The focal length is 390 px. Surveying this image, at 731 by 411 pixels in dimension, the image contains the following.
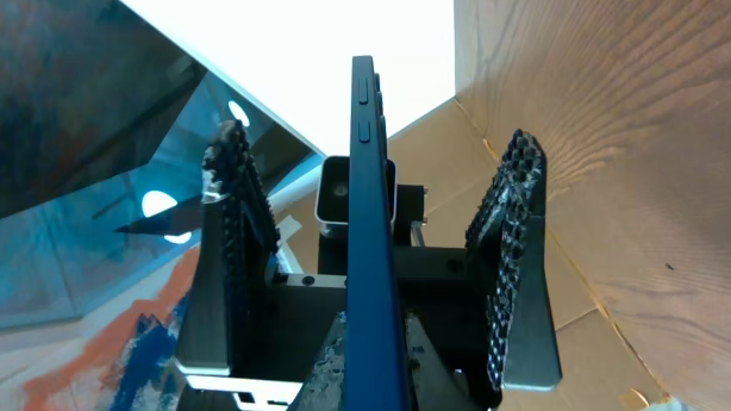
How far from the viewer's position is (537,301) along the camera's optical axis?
11.3 cm

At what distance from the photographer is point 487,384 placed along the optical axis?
14.2 centimetres

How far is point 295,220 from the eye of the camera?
43.09 inches

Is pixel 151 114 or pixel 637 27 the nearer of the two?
pixel 637 27

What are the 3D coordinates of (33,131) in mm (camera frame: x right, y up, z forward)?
(-1003, 223, 1156)

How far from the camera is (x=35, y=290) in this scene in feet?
3.880

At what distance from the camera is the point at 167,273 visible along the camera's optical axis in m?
1.105

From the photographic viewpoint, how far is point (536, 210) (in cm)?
10.4

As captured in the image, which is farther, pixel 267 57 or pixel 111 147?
pixel 111 147

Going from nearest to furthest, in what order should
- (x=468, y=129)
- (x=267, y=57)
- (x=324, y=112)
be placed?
1. (x=267, y=57)
2. (x=324, y=112)
3. (x=468, y=129)

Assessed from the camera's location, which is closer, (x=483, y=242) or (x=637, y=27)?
(x=483, y=242)

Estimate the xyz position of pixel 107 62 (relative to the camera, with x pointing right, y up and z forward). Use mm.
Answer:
(-716, 397, 1061)

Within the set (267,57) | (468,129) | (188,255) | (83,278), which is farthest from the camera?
(83,278)

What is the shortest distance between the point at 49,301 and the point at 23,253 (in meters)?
0.182

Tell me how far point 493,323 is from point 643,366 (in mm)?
937

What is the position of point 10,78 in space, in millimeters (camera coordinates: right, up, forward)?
(-975, 350, 1050)

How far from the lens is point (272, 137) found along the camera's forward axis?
0.900 meters

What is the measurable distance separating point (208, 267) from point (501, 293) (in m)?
0.090

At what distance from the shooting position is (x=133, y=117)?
117.9 centimetres

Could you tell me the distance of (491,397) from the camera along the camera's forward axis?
0.139m

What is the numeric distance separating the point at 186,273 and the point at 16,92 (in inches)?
27.60

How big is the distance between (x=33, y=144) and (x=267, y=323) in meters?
1.440

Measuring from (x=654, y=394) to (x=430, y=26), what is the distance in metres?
0.881
